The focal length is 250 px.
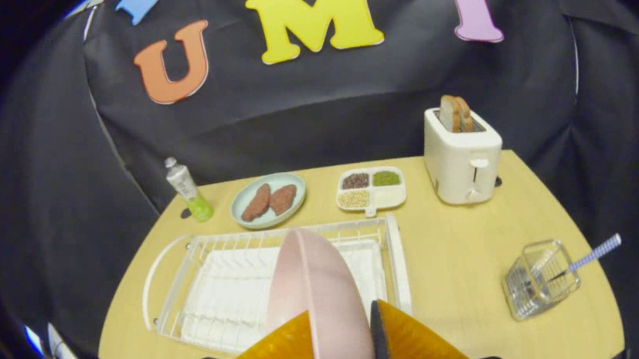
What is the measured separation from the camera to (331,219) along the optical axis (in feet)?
1.78

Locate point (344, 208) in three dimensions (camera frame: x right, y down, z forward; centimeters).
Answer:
(5.6, 7.2, 54.5)

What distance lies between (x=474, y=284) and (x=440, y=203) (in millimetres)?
236

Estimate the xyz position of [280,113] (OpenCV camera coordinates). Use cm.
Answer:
(-12.4, -23.8, 74.7)

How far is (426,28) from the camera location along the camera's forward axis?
0.54 meters

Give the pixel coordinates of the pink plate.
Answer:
[324, 309]

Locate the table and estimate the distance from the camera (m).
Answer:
[463, 286], 0.311 m

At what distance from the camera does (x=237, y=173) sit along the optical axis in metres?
0.88

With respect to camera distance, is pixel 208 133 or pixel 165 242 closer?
pixel 165 242

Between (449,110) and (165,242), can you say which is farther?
(165,242)

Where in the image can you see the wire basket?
(538, 282)

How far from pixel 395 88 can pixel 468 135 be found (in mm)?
338

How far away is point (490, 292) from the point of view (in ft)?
0.93

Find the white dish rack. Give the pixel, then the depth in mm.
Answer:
(202, 293), 416 mm

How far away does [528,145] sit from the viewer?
2.223 ft

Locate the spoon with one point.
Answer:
(587, 259)

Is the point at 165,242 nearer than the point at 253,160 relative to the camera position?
Yes

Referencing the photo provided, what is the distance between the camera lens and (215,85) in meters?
0.69

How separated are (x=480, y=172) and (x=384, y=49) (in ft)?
1.57

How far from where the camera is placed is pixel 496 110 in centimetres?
64.4

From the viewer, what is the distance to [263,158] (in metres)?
0.84

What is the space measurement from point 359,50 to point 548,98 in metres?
0.69
